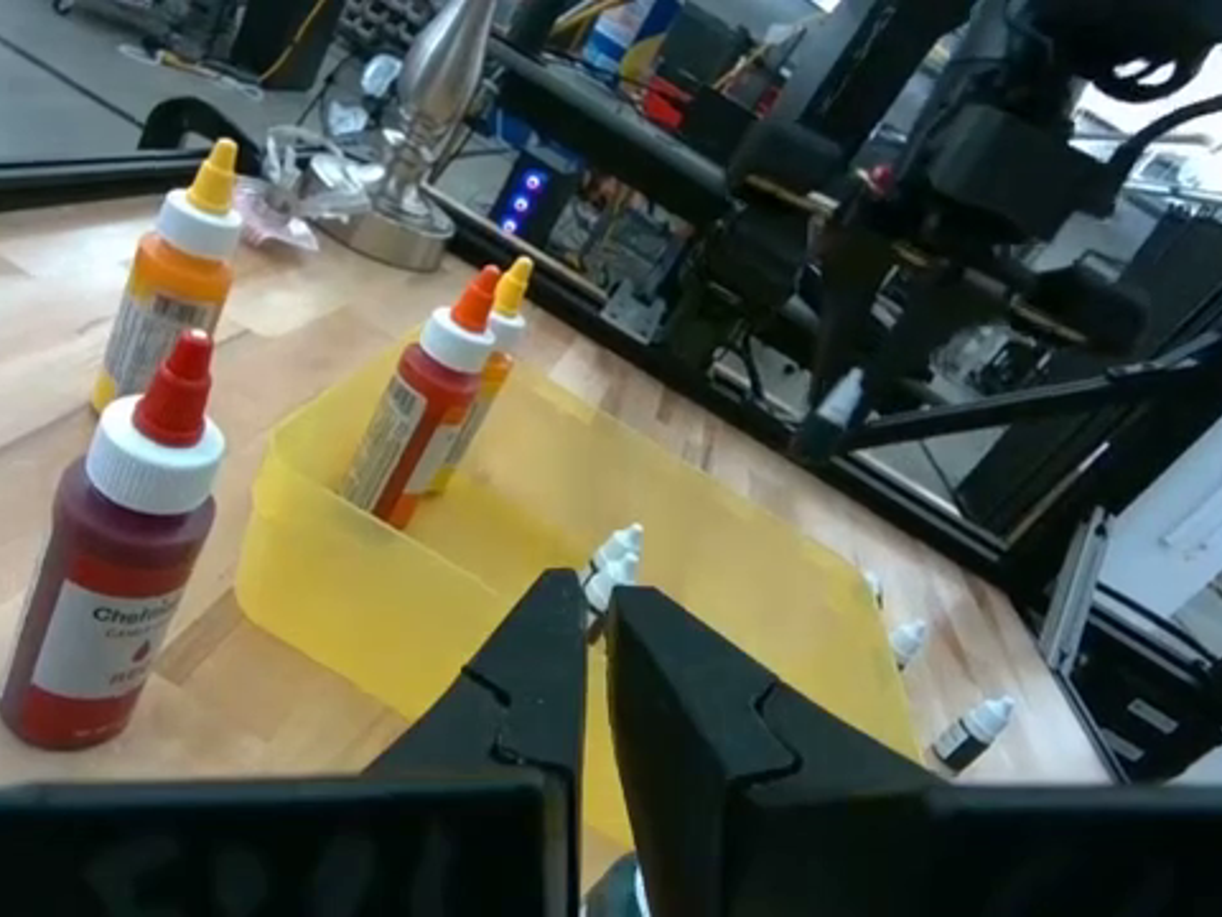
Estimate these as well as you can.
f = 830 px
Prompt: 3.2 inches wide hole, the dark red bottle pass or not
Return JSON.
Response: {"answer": true}

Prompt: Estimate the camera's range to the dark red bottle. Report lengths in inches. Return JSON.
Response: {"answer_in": 7.6}

